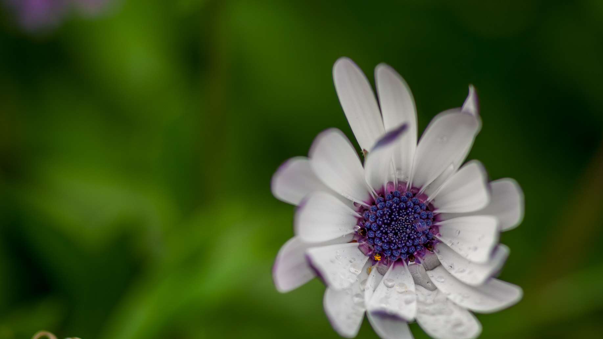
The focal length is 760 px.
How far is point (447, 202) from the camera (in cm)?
12.9
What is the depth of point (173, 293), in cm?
18.0
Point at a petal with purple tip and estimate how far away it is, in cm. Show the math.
Pixel: (397, 115)
Edges: (388, 65), (408, 178)
Size in the image = √((408 − 388)² + (178 − 65)²) = 115 px
Actual size ≈ 1.8 cm
Distance = focal length × actual size / size in the image = 760 × 1.8 / 115 = 11.9 cm
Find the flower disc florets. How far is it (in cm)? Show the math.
Pixel: (398, 226)
Edges: (361, 238), (433, 215)
Size in the image = √((433 − 361)² + (238 − 215)²) = 76 px
Actual size ≈ 1.3 cm
Distance = focal length × actual size / size in the image = 760 × 1.3 / 76 = 13.0 cm
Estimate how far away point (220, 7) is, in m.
0.180
